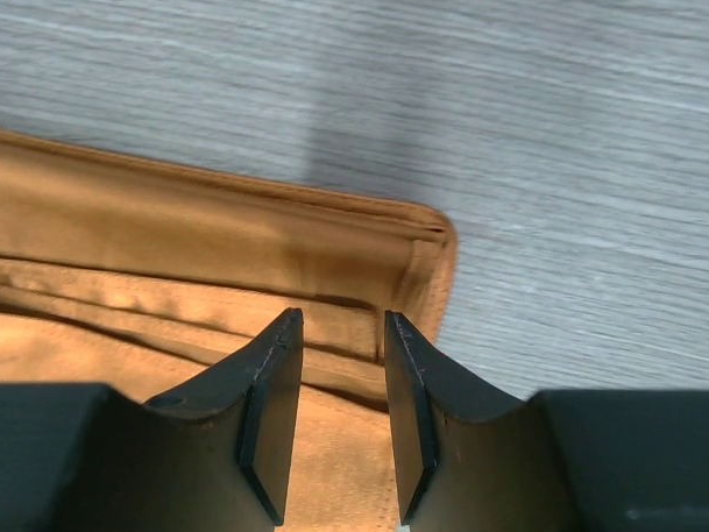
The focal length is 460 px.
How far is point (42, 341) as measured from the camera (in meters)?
0.180

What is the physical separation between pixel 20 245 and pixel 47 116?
0.050 m

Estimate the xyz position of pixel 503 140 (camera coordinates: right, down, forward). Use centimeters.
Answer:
(4.7, -3.9, 14.2)

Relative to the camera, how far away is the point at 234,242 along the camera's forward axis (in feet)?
0.525

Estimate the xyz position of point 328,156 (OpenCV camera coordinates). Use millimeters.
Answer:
(-8, -36, 150)

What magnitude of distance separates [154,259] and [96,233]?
0.074 ft

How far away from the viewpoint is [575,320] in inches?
6.27

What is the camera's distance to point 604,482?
0.101 feet

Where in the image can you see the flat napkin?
(150, 222)

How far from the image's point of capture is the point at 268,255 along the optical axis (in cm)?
16.0

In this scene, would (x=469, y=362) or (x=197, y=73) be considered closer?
(x=197, y=73)

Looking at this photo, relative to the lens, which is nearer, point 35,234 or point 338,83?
point 338,83

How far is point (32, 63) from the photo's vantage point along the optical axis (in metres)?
0.150

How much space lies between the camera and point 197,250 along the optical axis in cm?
16.4

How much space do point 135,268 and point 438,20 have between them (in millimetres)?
134

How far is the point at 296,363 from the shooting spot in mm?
131

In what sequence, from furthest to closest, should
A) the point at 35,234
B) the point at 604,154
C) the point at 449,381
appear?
the point at 35,234 > the point at 604,154 > the point at 449,381

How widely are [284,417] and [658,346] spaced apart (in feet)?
0.437
